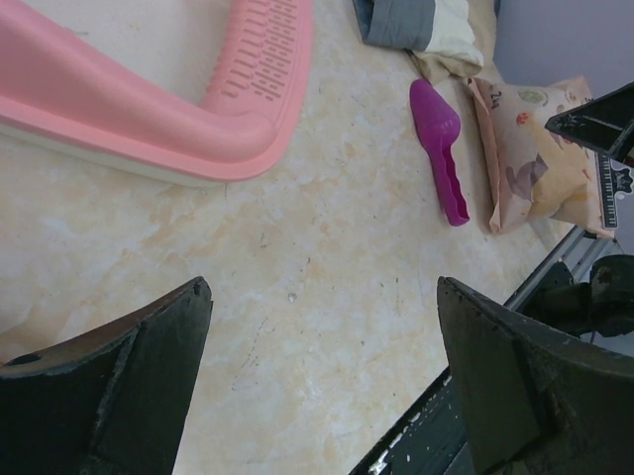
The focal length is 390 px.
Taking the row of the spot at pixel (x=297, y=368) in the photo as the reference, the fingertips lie above it.
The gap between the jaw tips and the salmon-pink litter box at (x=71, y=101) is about 201 millimetres.
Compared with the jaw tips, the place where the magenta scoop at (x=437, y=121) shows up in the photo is higher.
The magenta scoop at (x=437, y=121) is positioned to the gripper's right.
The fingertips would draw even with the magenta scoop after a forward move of 372 millimetres.
